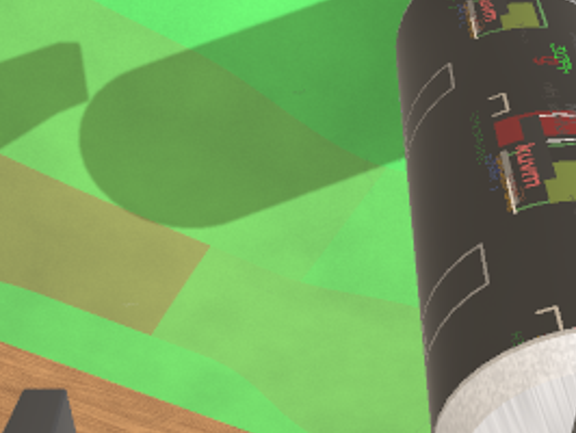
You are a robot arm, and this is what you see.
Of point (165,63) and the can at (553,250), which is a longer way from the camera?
Point (165,63) is further.

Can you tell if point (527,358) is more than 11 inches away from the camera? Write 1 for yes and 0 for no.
0

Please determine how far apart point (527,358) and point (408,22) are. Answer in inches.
Straight line: 4.7 inches.

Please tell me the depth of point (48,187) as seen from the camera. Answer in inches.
Roughly 11.7 inches from the viewpoint.

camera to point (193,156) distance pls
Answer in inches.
11.3 inches from the camera.

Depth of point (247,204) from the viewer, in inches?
Around 11.7 inches.

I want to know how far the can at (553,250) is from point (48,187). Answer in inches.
7.1 inches

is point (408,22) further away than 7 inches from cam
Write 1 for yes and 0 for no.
1

